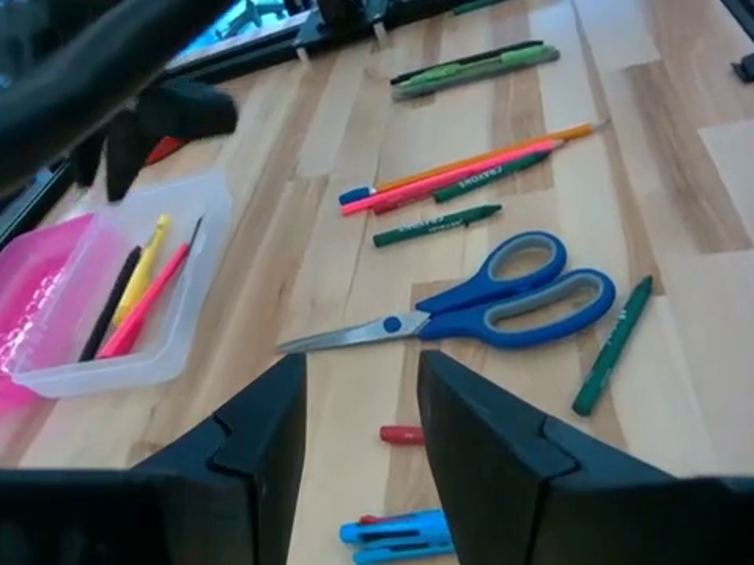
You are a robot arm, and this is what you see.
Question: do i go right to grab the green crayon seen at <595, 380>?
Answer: Yes.

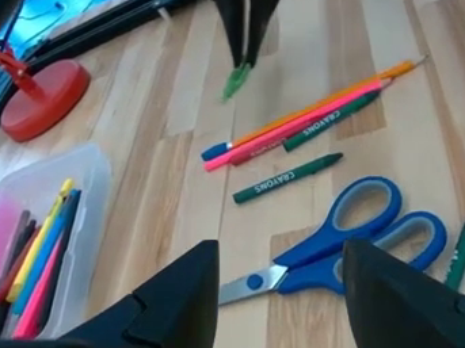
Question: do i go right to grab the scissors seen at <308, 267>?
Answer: Yes.

